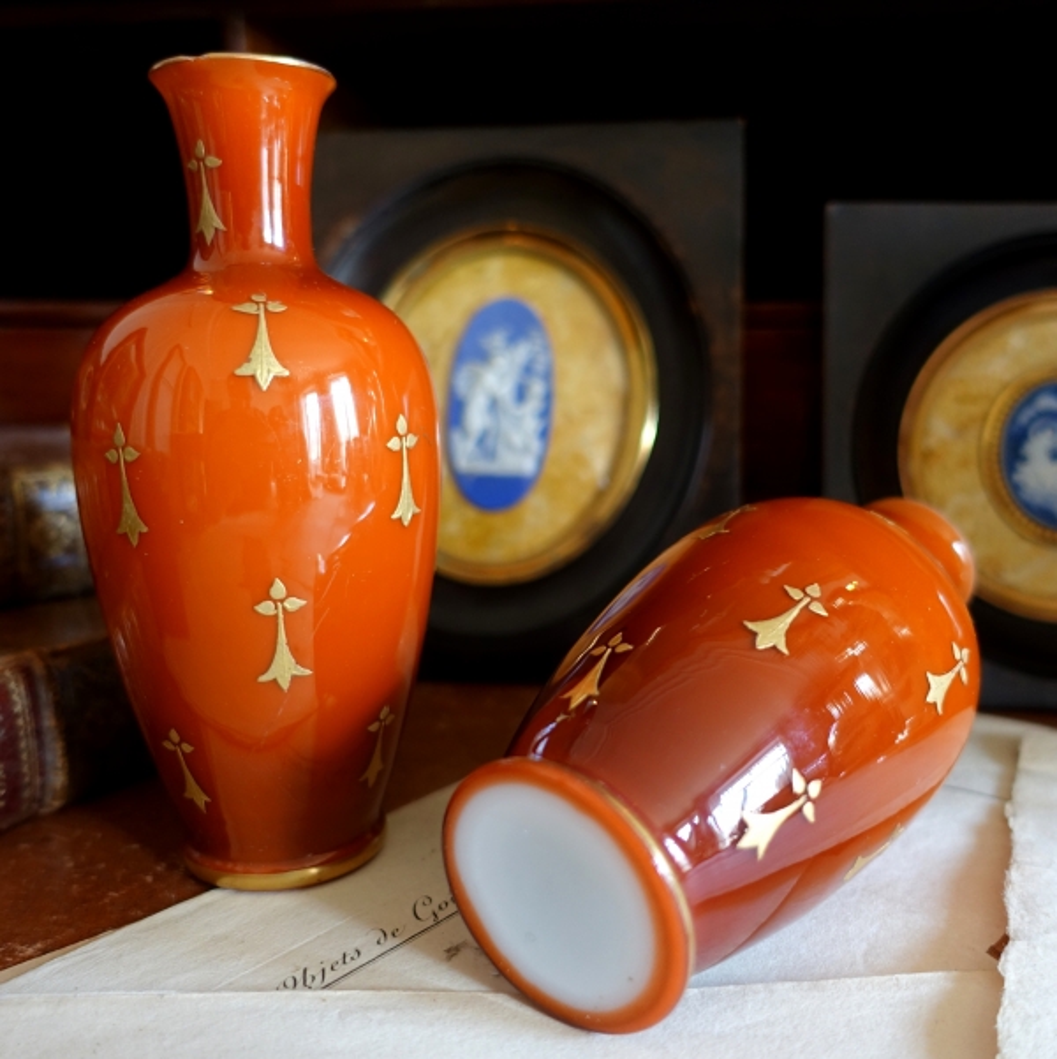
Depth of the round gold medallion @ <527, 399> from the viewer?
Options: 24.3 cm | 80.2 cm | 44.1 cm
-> 44.1 cm
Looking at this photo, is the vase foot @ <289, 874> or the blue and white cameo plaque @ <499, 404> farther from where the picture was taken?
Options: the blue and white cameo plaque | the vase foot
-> the blue and white cameo plaque
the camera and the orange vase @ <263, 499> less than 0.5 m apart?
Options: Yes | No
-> Yes
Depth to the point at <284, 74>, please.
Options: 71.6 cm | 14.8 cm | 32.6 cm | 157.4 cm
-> 32.6 cm
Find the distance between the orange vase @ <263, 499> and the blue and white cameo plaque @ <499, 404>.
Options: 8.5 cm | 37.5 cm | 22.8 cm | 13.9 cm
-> 13.9 cm
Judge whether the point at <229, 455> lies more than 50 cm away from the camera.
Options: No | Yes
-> No
